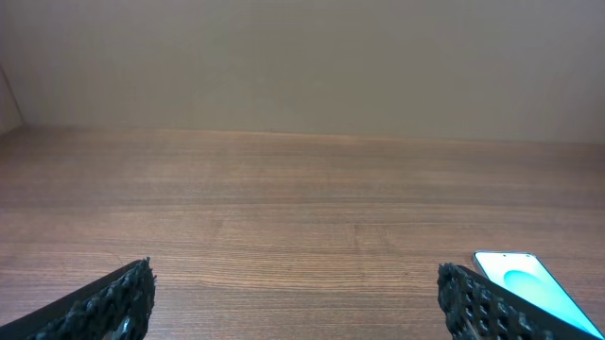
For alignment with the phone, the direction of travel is right.
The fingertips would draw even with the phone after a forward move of 17 cm.
